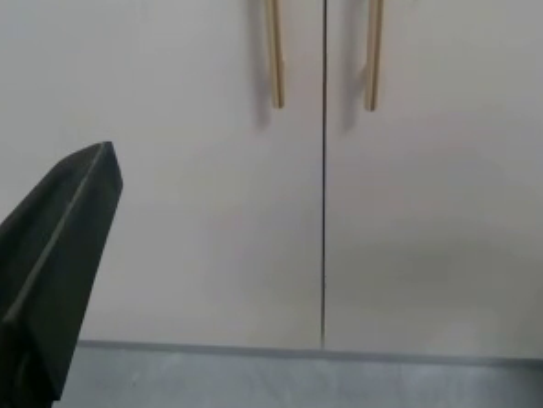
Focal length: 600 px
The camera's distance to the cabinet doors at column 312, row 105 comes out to 532 millimetres.
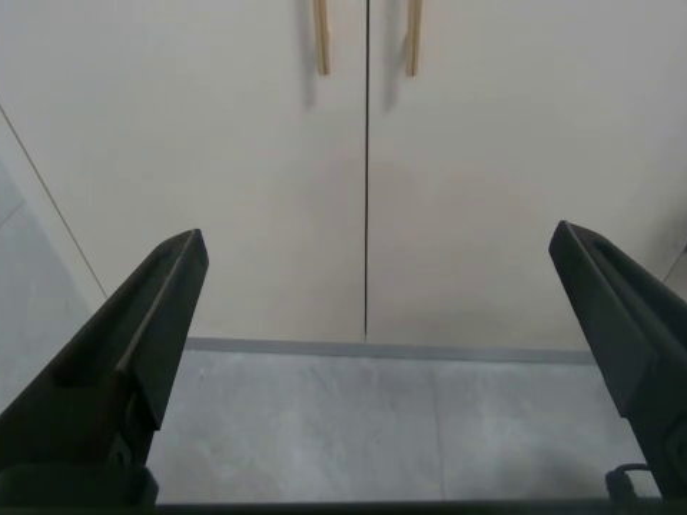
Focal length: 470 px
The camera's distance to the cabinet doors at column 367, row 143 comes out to 495 millimetres.
